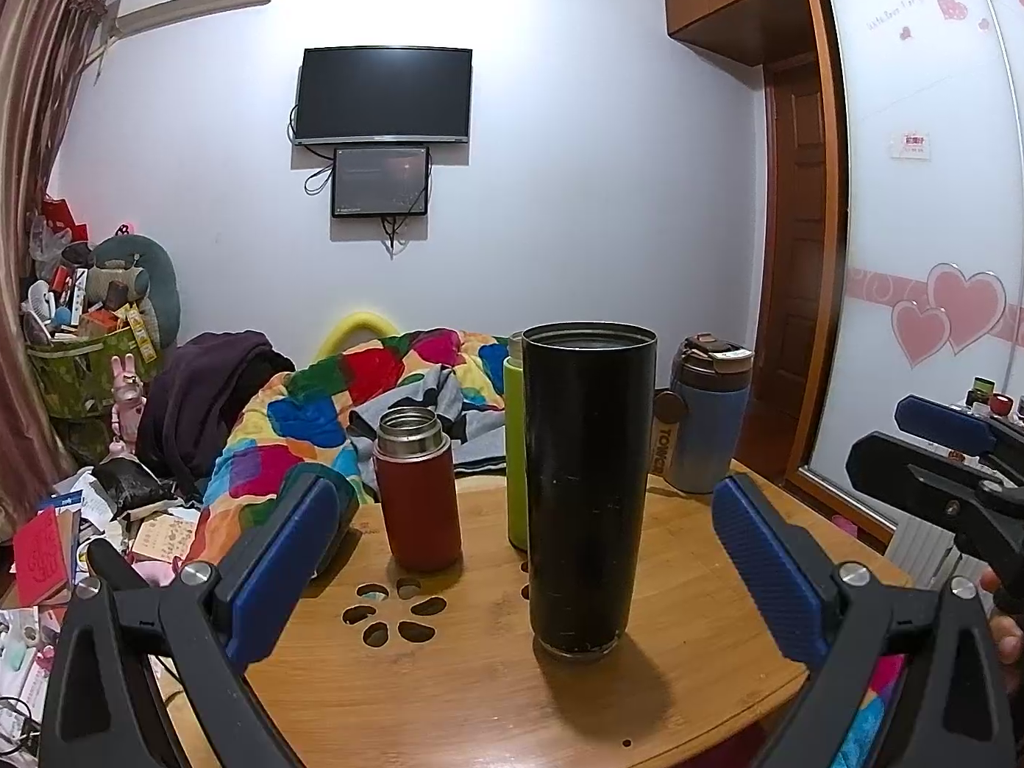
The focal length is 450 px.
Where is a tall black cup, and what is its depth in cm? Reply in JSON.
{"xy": [583, 492], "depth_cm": 19.8}
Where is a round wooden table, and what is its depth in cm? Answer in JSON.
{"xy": [468, 705], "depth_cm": 20.2}
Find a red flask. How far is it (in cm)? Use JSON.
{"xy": [420, 488], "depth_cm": 30.6}
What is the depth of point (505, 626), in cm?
27.1
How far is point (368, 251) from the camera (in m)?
1.81
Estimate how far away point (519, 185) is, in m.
1.93
